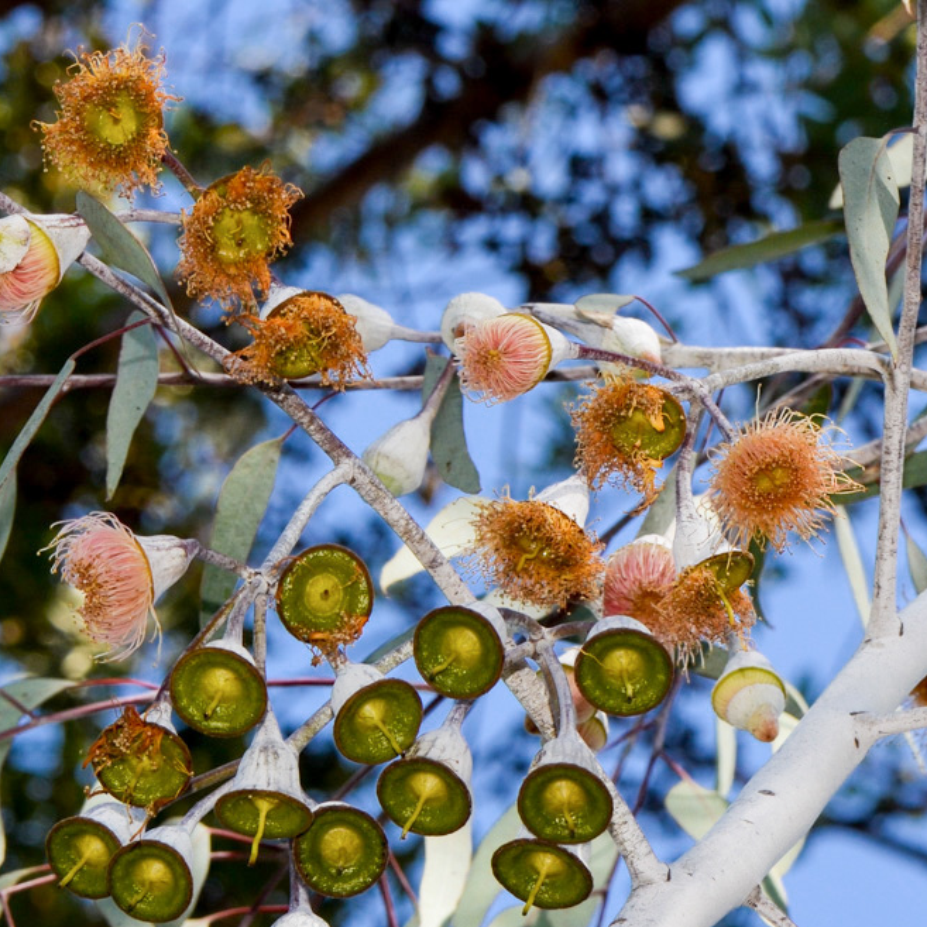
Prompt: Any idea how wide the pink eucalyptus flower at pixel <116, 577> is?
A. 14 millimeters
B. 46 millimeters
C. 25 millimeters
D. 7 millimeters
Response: C.

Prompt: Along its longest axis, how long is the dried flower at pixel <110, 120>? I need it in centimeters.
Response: 3.1 centimeters

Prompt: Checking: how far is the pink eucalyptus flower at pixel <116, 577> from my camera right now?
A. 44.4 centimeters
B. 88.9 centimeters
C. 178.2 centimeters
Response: A.

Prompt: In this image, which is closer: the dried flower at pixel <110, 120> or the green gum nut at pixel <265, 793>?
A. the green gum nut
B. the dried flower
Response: A.

